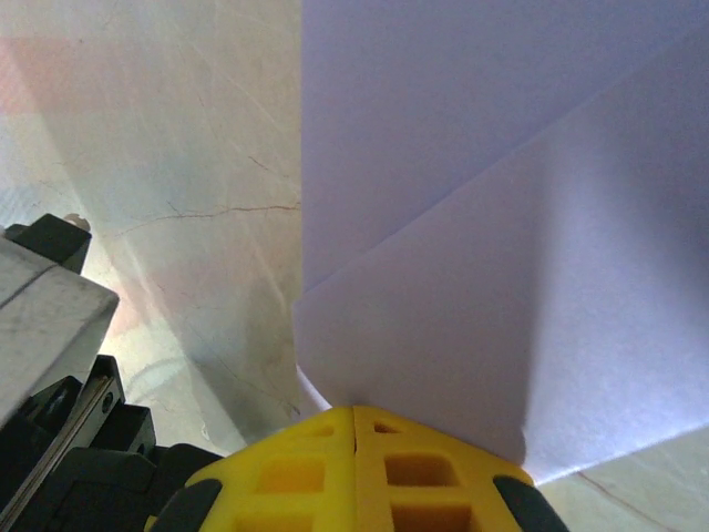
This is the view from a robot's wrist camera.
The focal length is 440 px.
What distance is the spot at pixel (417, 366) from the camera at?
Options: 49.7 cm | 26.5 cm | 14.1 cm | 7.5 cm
7.5 cm
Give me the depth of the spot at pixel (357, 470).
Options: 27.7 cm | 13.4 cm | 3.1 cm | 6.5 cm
6.5 cm
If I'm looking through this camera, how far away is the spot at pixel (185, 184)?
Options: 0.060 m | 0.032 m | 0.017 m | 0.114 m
0.114 m
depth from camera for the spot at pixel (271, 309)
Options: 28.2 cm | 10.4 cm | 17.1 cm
10.4 cm
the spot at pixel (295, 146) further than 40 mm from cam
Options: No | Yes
Yes
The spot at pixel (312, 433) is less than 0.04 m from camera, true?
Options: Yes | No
No
